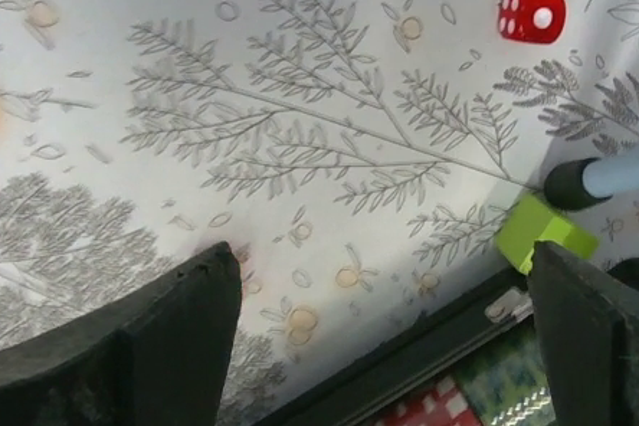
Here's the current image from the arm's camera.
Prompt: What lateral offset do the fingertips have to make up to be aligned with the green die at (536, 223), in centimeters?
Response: Right 5.6 centimeters

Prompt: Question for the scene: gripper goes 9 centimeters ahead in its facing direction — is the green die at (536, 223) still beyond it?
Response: No

